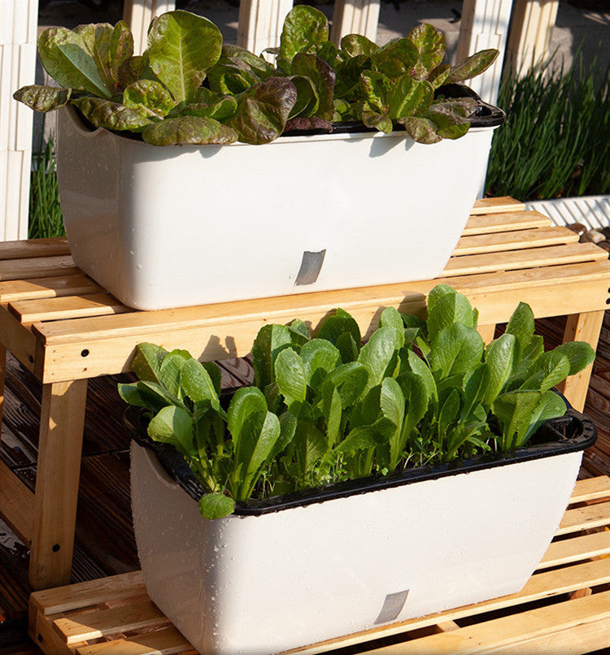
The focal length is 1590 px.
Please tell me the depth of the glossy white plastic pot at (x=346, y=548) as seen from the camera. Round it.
Roughly 1.5 m
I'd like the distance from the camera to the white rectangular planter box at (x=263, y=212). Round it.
Roughly 1.5 m
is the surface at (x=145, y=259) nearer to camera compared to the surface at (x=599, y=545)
Yes
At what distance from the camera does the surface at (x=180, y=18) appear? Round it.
Roughly 1.5 m
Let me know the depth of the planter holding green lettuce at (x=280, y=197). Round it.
Roughly 1.5 m
